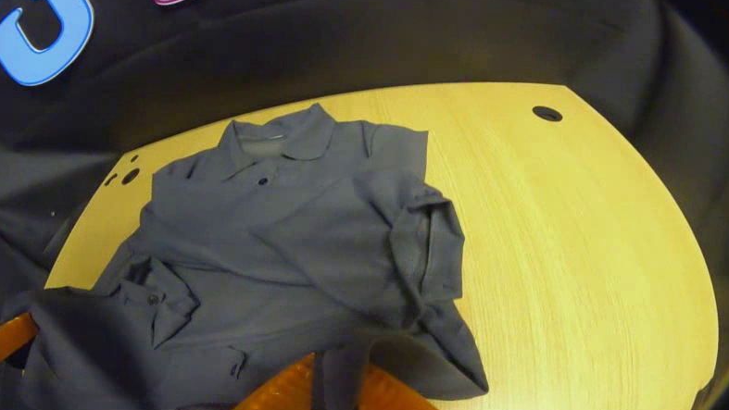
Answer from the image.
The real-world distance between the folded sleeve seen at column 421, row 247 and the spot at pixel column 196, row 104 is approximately 0.544 metres.
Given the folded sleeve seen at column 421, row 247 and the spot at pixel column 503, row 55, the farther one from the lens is the spot at pixel column 503, row 55.
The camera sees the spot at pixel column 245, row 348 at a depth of 0.221 metres.
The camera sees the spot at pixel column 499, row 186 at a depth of 0.336 metres.
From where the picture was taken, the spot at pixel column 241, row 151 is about 0.456 metres away.
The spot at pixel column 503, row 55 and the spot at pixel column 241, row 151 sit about 0.516 metres from each other.
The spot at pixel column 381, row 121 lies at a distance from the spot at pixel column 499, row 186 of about 0.235 metres.
